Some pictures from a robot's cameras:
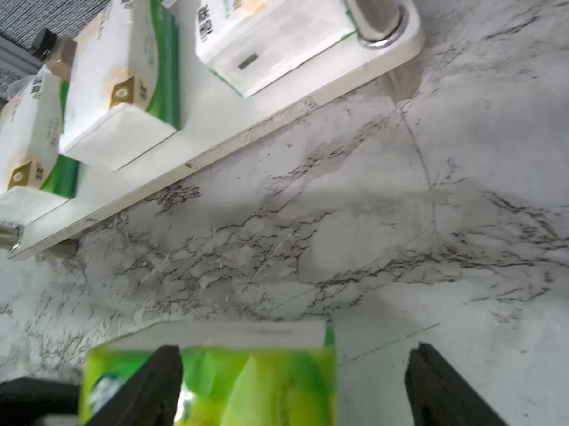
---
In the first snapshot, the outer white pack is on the left.
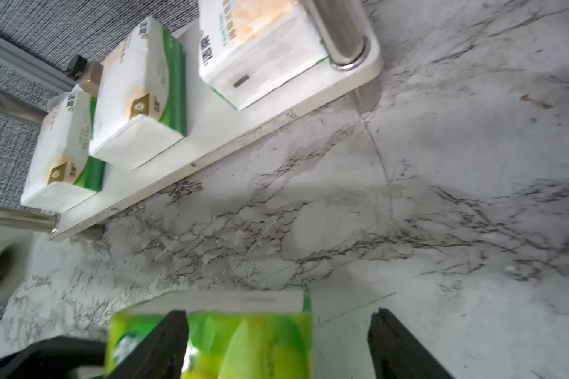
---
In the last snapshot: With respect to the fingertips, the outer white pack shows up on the left side of the frame.
